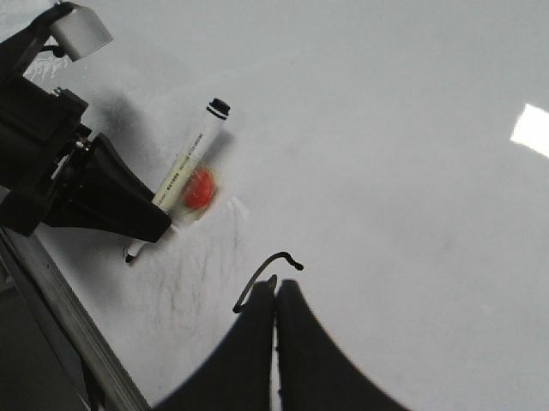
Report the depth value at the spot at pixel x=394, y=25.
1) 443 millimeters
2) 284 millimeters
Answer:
2) 284 millimeters
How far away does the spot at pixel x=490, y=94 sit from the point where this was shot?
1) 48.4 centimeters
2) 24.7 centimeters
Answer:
2) 24.7 centimeters
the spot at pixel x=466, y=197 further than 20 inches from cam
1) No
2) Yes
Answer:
1) No
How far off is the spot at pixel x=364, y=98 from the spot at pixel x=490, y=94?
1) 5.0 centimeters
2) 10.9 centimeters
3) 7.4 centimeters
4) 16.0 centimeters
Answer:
3) 7.4 centimeters
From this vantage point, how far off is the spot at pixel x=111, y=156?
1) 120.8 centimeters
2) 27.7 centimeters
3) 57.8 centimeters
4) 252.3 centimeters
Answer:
2) 27.7 centimeters
